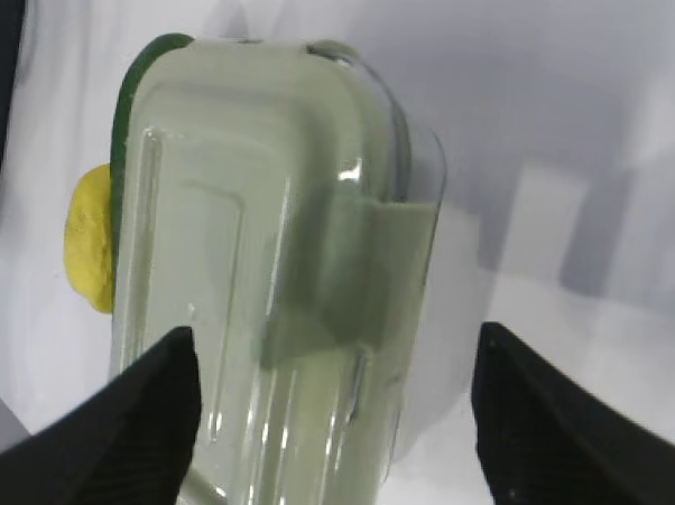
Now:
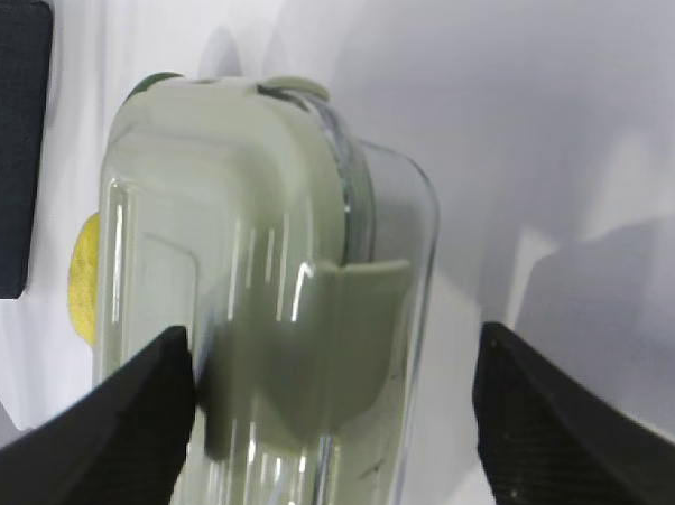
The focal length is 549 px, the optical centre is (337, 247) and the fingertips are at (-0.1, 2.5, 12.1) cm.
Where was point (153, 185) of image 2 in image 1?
[194, 135]
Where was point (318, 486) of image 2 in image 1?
[353, 390]
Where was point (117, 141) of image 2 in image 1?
[150, 94]
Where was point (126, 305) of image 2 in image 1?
[156, 249]
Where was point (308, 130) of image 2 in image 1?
[364, 87]
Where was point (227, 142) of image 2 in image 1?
[280, 96]
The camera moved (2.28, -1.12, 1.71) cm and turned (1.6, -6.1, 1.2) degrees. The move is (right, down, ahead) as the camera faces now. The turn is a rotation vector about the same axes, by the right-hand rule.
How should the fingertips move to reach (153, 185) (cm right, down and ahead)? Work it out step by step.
Same point in image 1: (194, 135)
Lens distortion: small
Without the rotation = (194, 135) rotated by (-1.6, 6.1, -1.2) degrees = (253, 155)
Disparity in x = 253 − 153 = 100 px
Pixels from centre = 253 − 337 = -84 px
Depth = (focal length × move right − pixels from centre × move ahead) ÷ disparity = (549 × 2.28 − (-84) × 1.71) ÷ 100 = (1251.72 − (-143.64)) ÷ 100 = 1395.36 ÷ 100 = 14.0 cm
Right of the camera = (x − centre x) × depth ÷ focal length = (153 − 337) × 14.0 ÷ 549 = -4.7 cm
Down from the camera = (y − centre y) × depth ÷ focal length = (185 − 247) × 14.0 ÷ 549 = -1.6 cm
Offset = (right, down, depth) − fingertips = (-4.7, -1.6, 14.0) − (-0.1, 2.5, 12.1) = (-4.6, -4.1, 1.9) cm
Between the fingers? no
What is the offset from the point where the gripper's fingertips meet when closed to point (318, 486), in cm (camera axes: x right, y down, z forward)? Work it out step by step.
Same point in image 1: (353, 390)
Lens distortion: small
Without the rotation = (353, 390) rotated by (-1.6, 6.1, -1.2) degrees = (415, 407)
Disparity in x = 415 − 318 = 97 px
Pixels from centre = 415 − 337 = 78 px
Depth = (focal length × move right − pixels from centre × move ahead) ÷ disparity = (549 × 2.28 − 78 × 1.71) ÷ 97 = (1251.72 − 133.38) ÷ 97 = 1118.34 ÷ 97 = 11.5 cm
Right of the camera = (x − centre x) × depth ÷ focal length = (318 − 337) × 11.5 ÷ 549 = -0.4 cm
Down from the camera = (y − centre y) × depth ÷ focal length = (486 − 247) × 11.5 ÷ 549 = 5.0 cm
Offset = (right, down, depth) − fingertips = (-0.4, 5.0, 11.5) − (-0.1, 2.5, 12.1) = (-0.3, 2.5, -0.6) cm
Between the fingers? no
